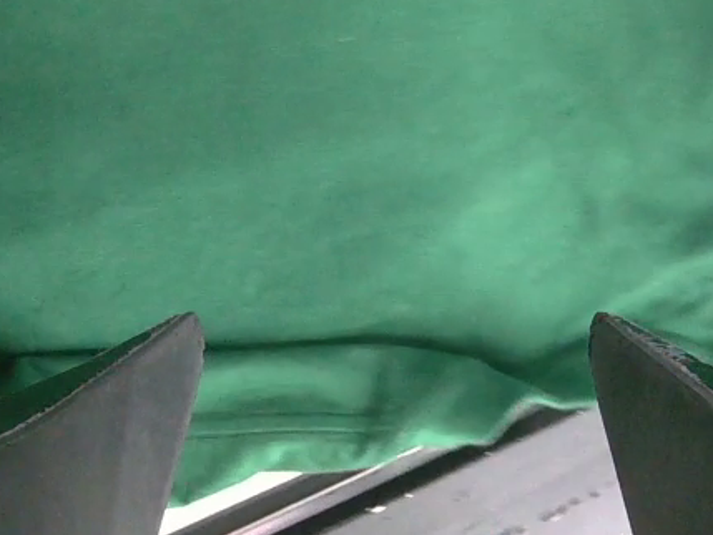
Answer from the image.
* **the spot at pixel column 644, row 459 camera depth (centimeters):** 11.3
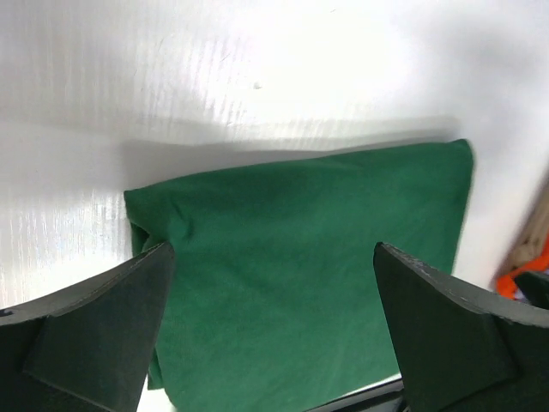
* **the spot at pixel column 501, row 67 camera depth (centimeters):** 25.2
